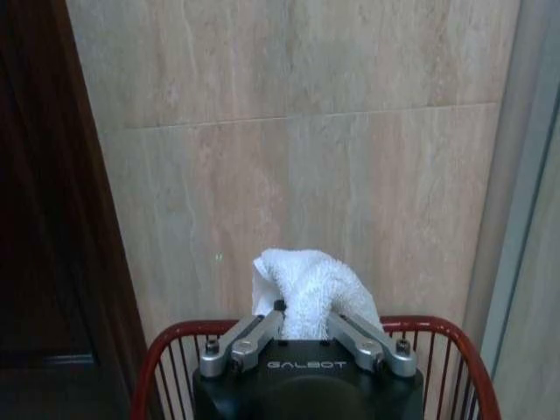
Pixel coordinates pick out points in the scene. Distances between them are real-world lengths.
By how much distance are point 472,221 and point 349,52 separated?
0.722 feet

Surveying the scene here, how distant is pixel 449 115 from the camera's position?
0.33 m

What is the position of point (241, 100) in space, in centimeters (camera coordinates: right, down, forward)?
(-4.8, -10.0, 33.7)

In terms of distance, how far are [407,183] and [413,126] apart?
0.05m

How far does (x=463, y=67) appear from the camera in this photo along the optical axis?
1.027 feet

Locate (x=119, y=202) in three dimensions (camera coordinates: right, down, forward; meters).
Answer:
(-0.221, -0.011, 0.387)

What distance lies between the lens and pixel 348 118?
0.34 m

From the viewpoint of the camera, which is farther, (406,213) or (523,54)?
(406,213)

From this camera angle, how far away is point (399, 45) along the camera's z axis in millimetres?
311

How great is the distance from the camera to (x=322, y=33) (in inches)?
12.32

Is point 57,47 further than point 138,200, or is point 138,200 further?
point 138,200

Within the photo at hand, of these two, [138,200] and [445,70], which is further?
[138,200]

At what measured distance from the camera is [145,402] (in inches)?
13.55

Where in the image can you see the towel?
[311,293]

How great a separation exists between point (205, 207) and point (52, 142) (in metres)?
0.19

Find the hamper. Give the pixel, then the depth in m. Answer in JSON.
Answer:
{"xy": [443, 337], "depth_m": 0.378}

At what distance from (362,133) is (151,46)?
25.7 cm

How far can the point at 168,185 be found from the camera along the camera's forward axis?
37.3 cm

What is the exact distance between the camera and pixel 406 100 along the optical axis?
0.33 meters

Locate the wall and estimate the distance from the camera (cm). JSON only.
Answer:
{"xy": [298, 149], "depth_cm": 34.8}
